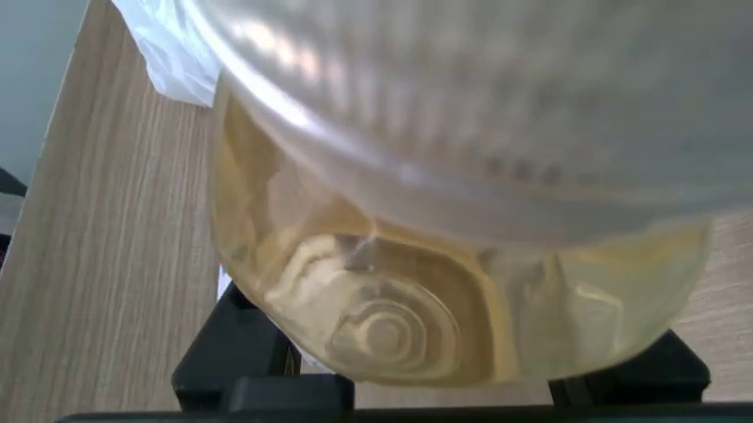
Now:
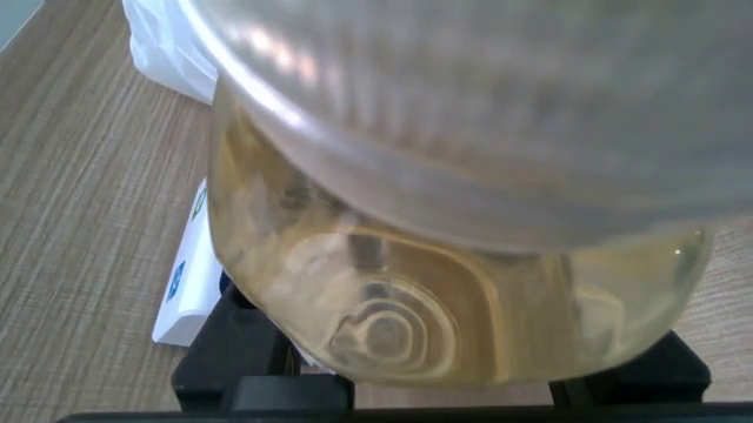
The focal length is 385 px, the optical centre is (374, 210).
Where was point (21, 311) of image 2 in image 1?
[128, 296]
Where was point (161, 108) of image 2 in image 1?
[184, 121]
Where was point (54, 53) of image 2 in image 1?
[94, 93]
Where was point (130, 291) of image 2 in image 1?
[194, 272]
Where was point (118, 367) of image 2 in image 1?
[199, 325]
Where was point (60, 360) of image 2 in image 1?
[161, 324]
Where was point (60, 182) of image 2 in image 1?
[127, 199]
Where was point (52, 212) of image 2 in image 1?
[127, 222]
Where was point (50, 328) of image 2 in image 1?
[148, 304]
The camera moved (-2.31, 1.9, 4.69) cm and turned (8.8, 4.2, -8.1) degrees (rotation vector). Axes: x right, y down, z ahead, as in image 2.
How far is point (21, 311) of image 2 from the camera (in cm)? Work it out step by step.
Match in image 1: (128, 296)
Lens distortion: small
With the camera's turn undone = (128, 296) rotated by (-8.8, -4.2, 8.1) degrees = (59, 325)
Shift in x = 59 − 21 = 38 px
Pixels from centre = 59 − 374 = -315 px
Depth = (focal length × move right − pixels from centre × move ahead) / shift = (385 × (-2.31) − (-315) × 4.69) / 38 = (-889.35 − (-1477.35)) / 38 = 588 / 38 = 15.5 cm
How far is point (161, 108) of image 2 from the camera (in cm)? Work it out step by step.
Match in image 1: (184, 121)
Lens distortion: small
With the camera's turn undone = (184, 121) rotated by (-8.8, -4.2, 8.1) degrees = (164, 151)
Shift in y = 151 − 108 = 43 px
Pixels from centre = 151 − 210 = -59 px
Depth = (focal length × move down − pixels from centre × move ahead) / shift = (385 × 1.9 − (-59) × 4.69) / 43 = (731.5 − (-276.71)) / 43 = 1008.21 / 43 = 23.4 cm
